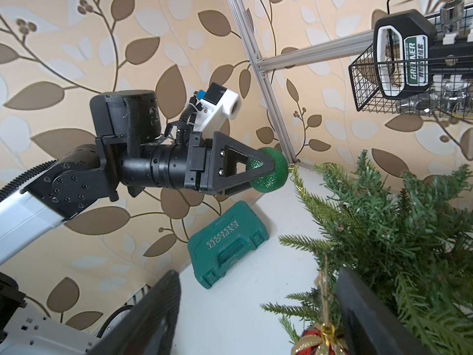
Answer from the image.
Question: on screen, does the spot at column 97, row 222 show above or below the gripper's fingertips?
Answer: above

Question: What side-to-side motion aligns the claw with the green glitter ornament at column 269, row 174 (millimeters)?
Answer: 18 millimeters right

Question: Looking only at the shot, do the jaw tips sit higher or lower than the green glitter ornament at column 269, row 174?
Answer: lower

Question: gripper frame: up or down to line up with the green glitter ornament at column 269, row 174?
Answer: down

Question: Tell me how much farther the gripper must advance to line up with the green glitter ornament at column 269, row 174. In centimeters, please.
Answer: 16.6 centimeters

